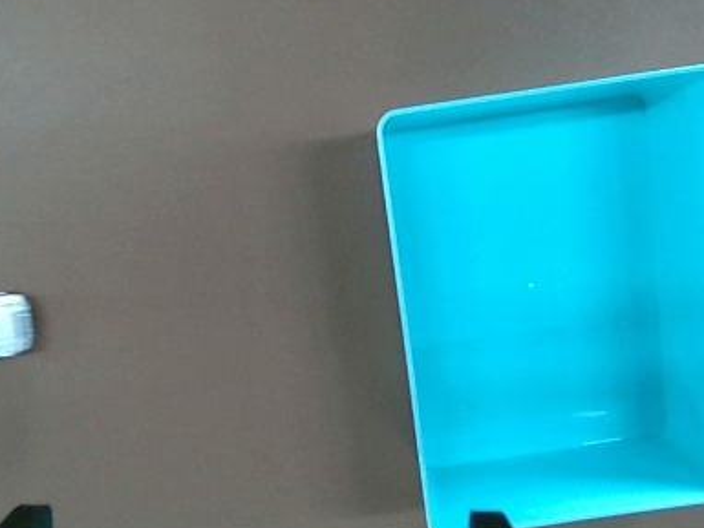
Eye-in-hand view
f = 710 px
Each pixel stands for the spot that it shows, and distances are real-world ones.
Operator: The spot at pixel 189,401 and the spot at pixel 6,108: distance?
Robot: 0.289 meters
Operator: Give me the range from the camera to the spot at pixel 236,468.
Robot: 0.624 meters
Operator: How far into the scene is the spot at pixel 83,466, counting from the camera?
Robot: 0.614 meters
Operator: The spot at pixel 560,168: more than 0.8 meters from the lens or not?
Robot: no
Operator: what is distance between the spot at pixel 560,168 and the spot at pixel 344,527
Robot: 0.367 meters
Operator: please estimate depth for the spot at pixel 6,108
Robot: 0.565 meters
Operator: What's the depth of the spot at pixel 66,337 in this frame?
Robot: 0.597 meters
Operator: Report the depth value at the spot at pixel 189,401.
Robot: 0.612 meters
